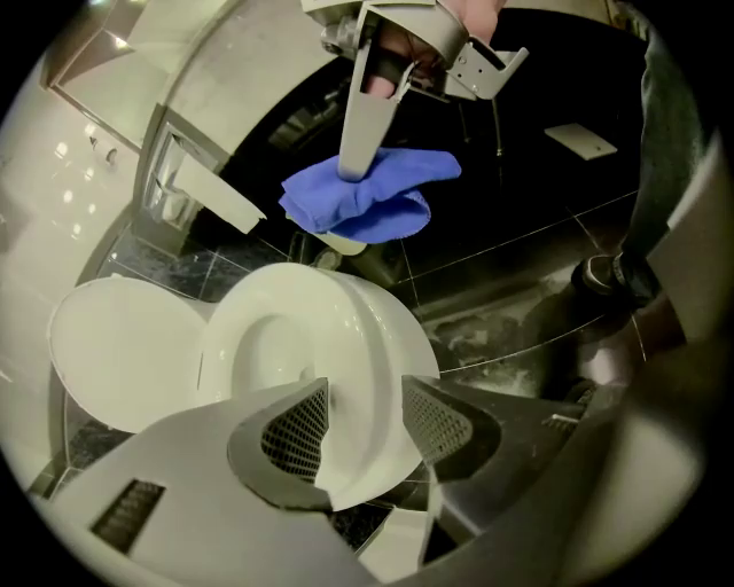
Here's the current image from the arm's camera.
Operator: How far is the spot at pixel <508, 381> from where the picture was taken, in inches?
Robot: approx. 13.4 inches
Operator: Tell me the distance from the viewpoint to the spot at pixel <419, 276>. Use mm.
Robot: approx. 569 millimetres
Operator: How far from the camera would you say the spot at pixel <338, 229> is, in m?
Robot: approx. 0.169 metres
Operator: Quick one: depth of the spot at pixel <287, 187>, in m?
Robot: approx. 0.131 metres
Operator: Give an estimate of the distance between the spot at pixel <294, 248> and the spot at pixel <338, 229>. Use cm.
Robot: approx. 104.9 centimetres
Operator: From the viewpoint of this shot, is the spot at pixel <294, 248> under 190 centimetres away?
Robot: yep
